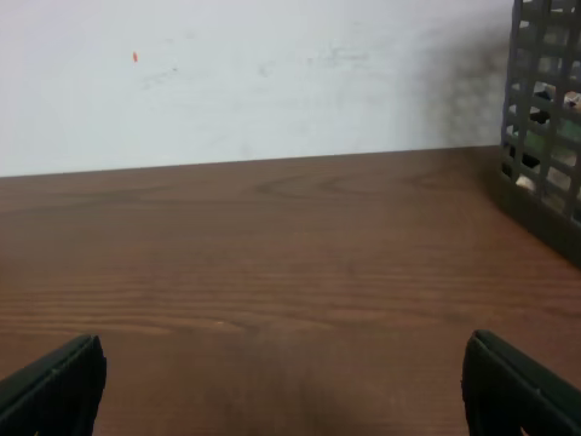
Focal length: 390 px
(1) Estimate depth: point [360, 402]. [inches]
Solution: 10.4 in
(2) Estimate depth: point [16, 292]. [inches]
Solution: 14.5 in
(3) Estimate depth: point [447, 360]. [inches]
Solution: 11.4 in
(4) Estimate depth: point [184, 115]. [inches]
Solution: 22.8 in
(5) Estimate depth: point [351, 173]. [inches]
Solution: 22.1 in
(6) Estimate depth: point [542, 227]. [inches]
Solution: 15.9 in
